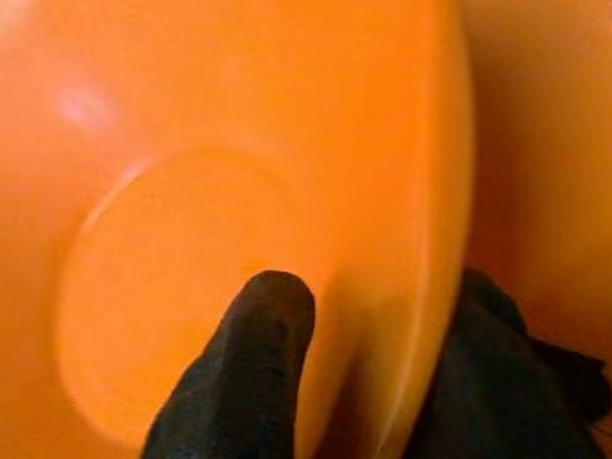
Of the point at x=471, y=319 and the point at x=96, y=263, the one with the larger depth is the point at x=96, y=263.
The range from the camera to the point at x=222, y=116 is seventeen centimetres.
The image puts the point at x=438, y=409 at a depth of seven centimetres.
